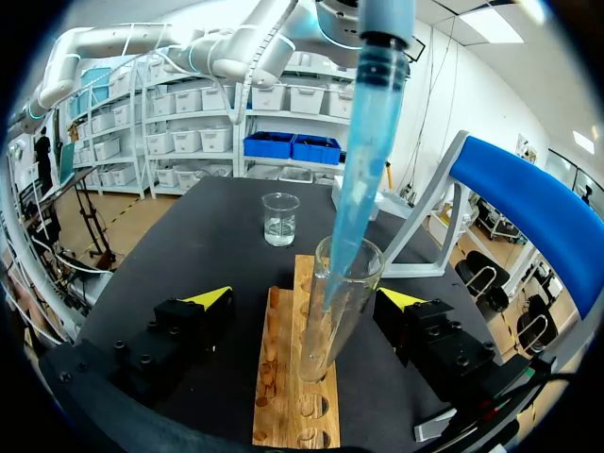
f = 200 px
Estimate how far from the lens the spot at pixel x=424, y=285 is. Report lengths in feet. 1.0 feet.
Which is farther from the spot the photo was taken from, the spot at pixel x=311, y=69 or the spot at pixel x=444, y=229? The spot at pixel x=444, y=229.
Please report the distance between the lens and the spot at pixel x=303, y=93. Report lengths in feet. 4.4 feet.
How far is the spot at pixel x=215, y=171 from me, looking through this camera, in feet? 6.2 feet.
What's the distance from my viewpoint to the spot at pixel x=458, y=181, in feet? 0.8 feet.
